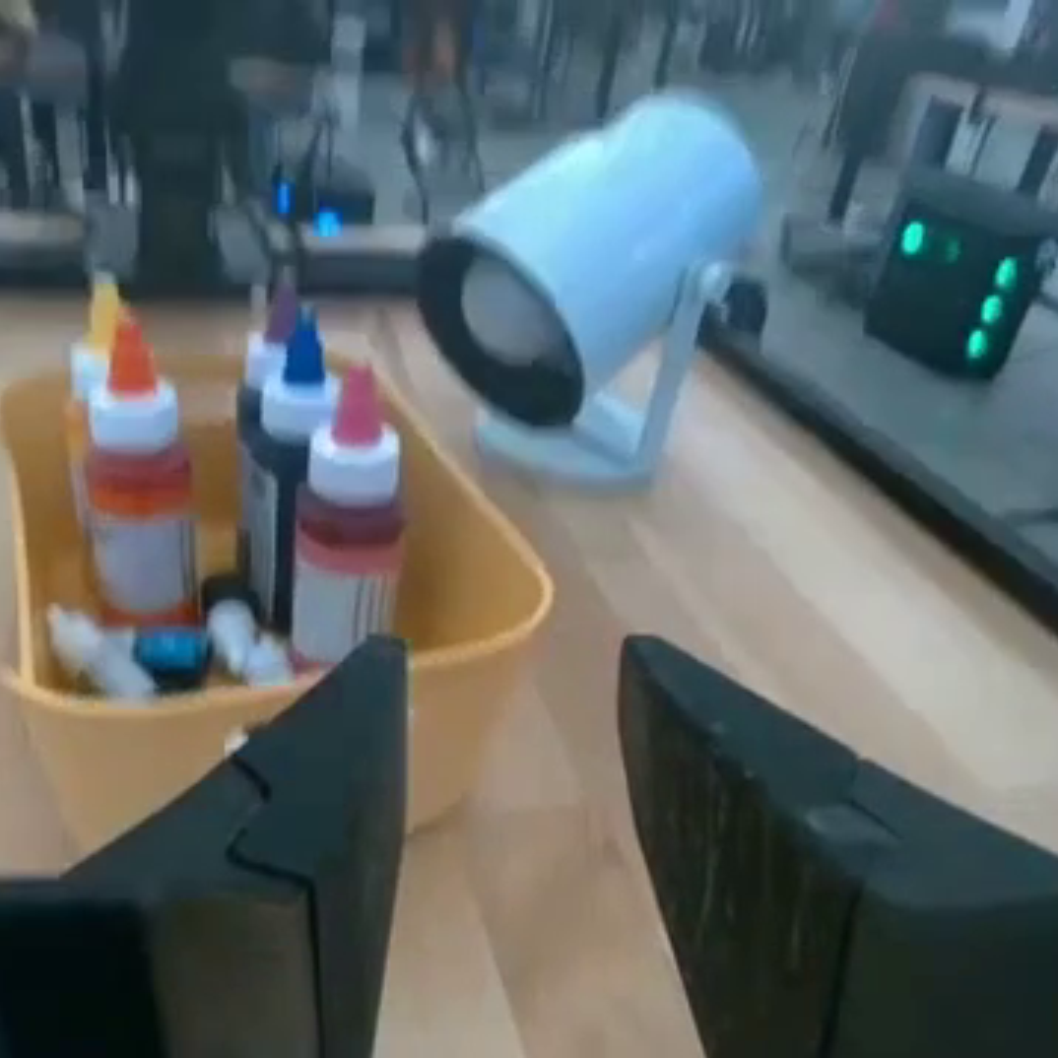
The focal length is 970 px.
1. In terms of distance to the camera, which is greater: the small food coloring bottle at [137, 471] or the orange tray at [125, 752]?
the small food coloring bottle
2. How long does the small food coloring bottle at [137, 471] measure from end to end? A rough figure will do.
10 cm
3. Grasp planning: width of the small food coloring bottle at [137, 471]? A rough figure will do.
3 cm
